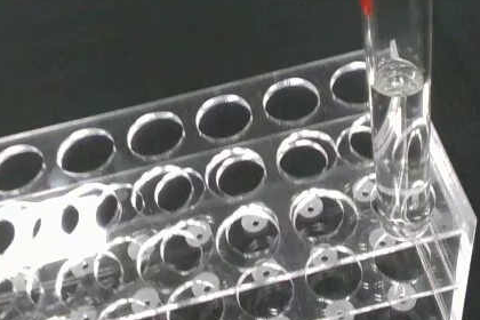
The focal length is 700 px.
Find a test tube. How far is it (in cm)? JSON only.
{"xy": [398, 28], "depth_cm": 17.4}
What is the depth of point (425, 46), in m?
0.18
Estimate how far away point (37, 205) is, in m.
0.24
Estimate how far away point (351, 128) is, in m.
0.24
